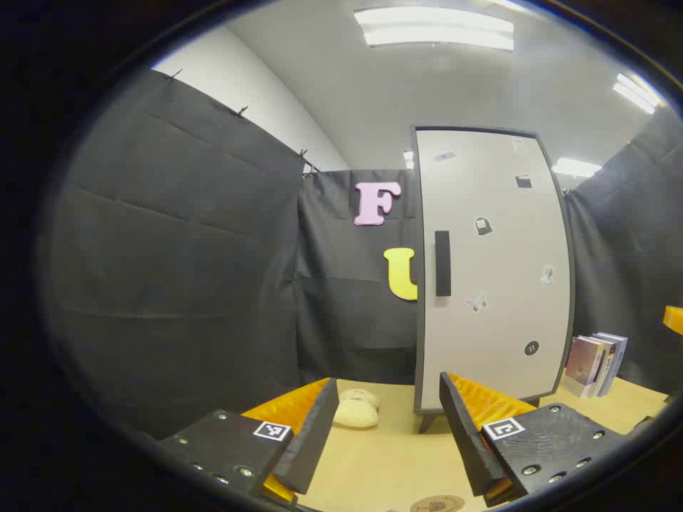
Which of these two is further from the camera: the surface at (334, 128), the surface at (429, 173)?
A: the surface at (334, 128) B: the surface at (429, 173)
A
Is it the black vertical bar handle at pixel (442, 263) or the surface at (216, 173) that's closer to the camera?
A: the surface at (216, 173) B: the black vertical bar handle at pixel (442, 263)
B
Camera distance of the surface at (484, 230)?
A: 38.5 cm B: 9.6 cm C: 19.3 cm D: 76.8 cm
A
